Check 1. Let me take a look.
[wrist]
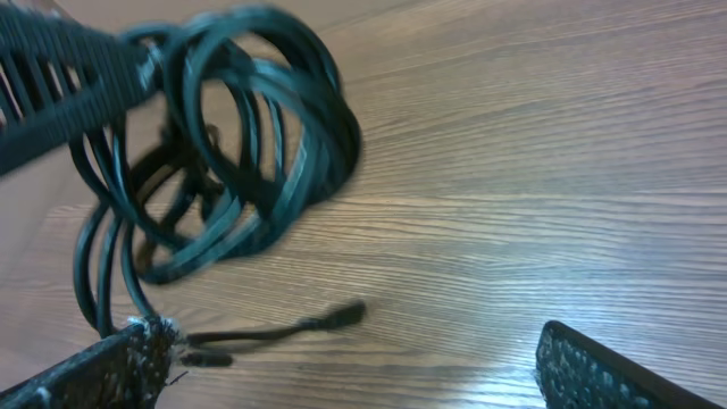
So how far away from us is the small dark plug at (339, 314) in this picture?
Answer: 39.3 cm
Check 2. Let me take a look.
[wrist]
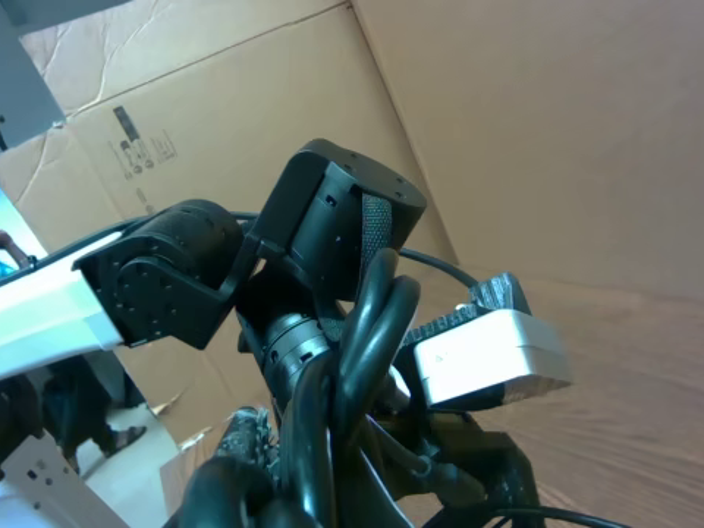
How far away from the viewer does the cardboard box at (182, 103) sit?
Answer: 89.0 cm
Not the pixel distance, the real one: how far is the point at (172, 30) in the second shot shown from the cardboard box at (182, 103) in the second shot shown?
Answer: 13.4 cm
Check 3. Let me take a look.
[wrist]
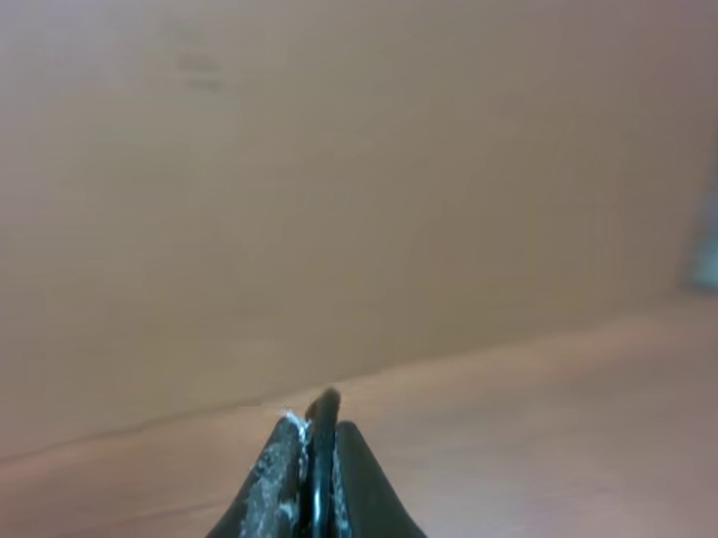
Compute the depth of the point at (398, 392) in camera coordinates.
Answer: 77.1 cm
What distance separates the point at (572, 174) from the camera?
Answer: 66.0 cm
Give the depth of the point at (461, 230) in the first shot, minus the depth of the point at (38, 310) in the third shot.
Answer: -26.1 cm
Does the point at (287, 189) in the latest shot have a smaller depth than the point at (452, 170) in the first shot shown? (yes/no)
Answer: No
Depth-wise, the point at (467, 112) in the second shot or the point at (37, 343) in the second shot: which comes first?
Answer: The point at (37, 343) in the second shot
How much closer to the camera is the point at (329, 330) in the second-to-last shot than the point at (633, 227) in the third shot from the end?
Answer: 8.0 cm
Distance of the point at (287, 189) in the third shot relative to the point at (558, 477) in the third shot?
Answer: 49.7 cm
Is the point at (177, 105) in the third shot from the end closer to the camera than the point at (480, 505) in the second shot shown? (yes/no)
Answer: Yes
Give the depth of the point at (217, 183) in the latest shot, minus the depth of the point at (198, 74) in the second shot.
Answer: -31.7 cm
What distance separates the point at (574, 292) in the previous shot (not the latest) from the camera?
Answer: 87.1 cm
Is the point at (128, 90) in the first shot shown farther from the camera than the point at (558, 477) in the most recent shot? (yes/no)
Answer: No
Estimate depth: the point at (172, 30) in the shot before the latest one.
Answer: 86.4 cm
